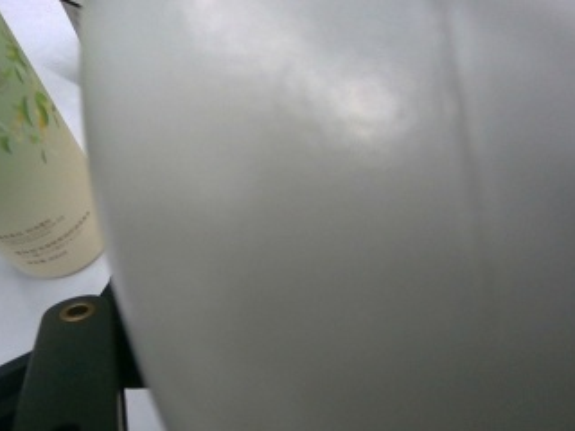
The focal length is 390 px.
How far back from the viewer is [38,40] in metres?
0.395

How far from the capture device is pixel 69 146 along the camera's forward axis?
0.685 ft

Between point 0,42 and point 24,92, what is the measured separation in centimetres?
2.3

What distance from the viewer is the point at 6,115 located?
0.163 meters

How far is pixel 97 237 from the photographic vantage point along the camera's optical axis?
0.829ft

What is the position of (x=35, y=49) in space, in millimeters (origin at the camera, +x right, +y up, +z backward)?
(-266, 176, -387)

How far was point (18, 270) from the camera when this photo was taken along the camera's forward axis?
25.5cm

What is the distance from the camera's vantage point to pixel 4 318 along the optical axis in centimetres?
23.6

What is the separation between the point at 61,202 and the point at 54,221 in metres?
0.013

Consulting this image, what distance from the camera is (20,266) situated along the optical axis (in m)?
0.235

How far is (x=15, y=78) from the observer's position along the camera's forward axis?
0.534 ft

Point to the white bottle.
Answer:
(376, 216)

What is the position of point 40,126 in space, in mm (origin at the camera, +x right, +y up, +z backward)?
(-122, 44, -182)
